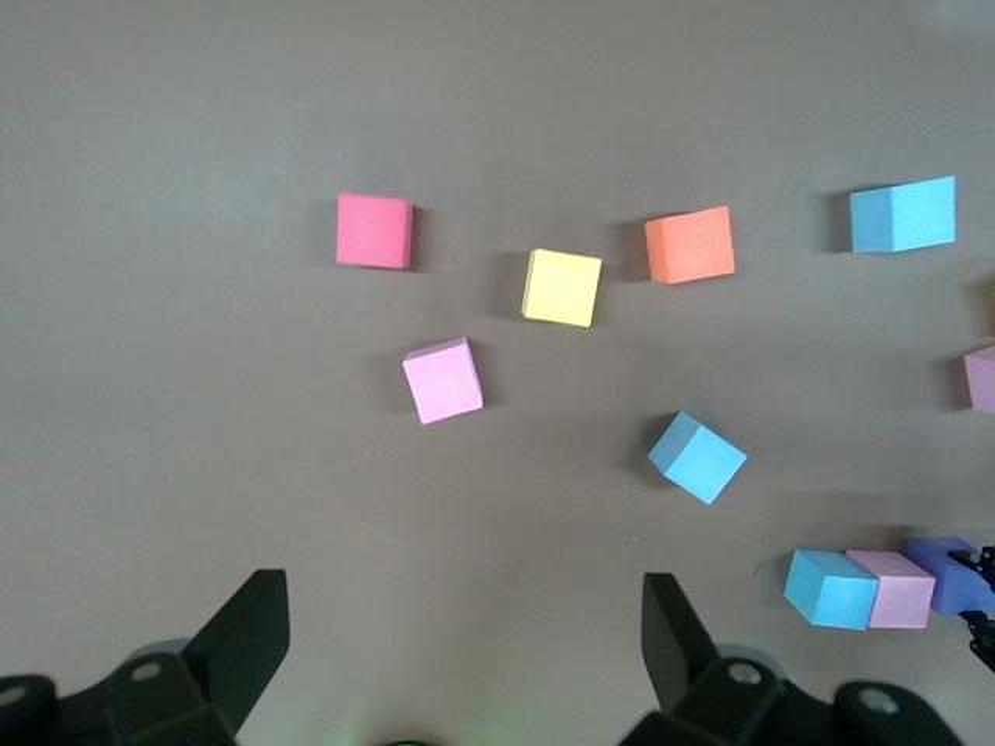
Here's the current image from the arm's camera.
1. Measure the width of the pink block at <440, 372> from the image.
about 2.4 in
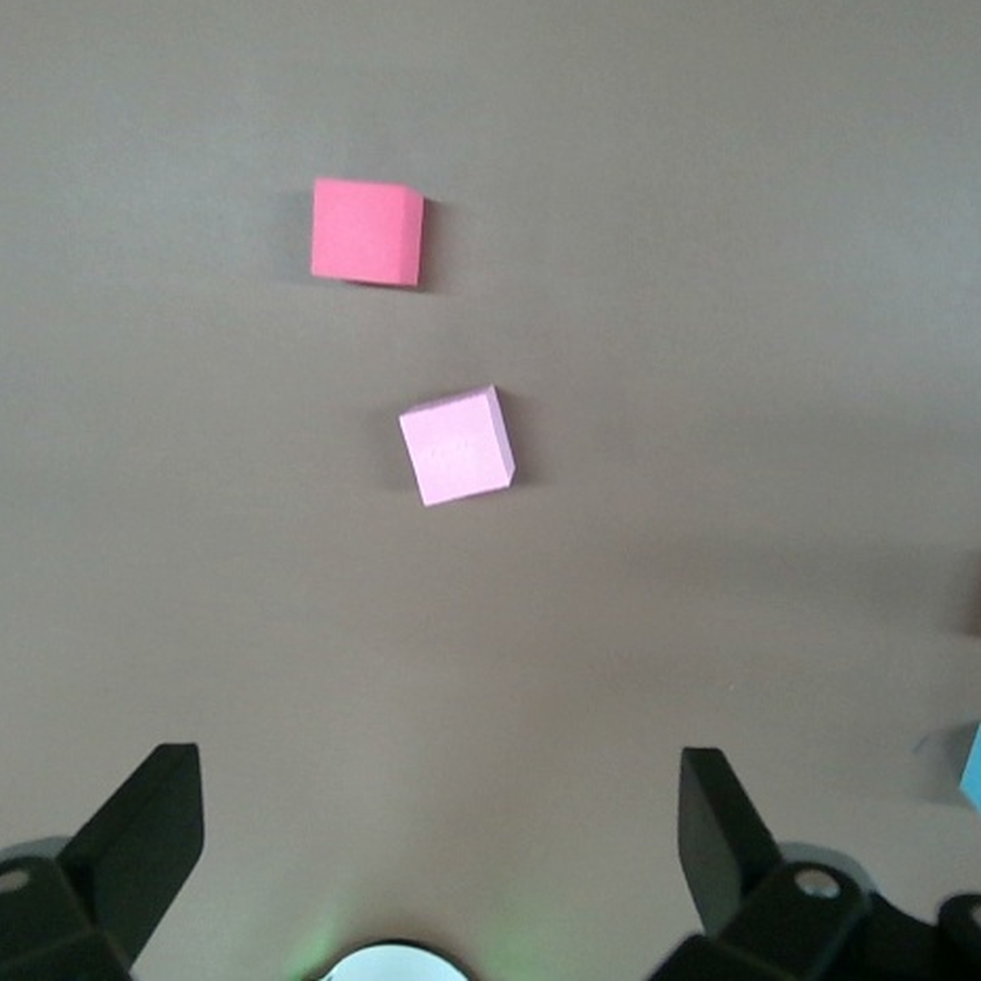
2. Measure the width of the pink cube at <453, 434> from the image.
about 2.5 in
